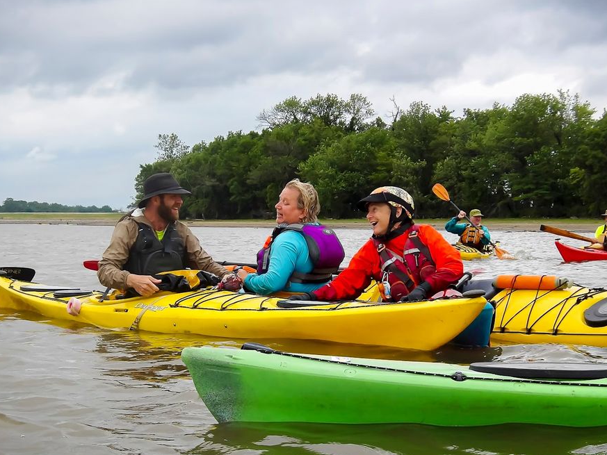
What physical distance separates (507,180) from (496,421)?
42924mm

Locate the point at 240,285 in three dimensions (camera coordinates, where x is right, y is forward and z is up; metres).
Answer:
(-0.60, 6.73, -0.56)

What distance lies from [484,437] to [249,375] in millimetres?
1214

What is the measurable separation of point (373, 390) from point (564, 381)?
3.09 feet

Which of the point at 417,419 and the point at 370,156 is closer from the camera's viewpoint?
the point at 417,419

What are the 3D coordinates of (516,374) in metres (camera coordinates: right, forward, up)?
(1.07, 3.49, -0.74)

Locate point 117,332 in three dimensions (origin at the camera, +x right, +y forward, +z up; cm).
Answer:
(-175, 664, -99)

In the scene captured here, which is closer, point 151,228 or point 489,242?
point 151,228

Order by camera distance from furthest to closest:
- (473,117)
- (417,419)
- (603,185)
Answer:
1. (473,117)
2. (603,185)
3. (417,419)

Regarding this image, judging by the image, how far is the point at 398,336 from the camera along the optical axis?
5163 mm

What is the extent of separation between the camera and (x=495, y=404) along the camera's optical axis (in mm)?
3419

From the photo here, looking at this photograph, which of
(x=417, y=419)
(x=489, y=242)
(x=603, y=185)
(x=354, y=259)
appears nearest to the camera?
(x=417, y=419)

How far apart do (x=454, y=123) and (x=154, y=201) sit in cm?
4926

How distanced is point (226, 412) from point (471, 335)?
2.58 metres

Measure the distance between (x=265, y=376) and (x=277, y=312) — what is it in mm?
2060

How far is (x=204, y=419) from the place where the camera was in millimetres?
3868

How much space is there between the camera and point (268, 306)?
19.2 ft

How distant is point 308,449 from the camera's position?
3331 mm

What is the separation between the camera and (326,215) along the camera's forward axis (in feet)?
186

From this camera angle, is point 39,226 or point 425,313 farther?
point 39,226

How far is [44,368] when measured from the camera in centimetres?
517

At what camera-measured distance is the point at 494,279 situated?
19.7 ft

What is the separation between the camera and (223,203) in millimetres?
70599
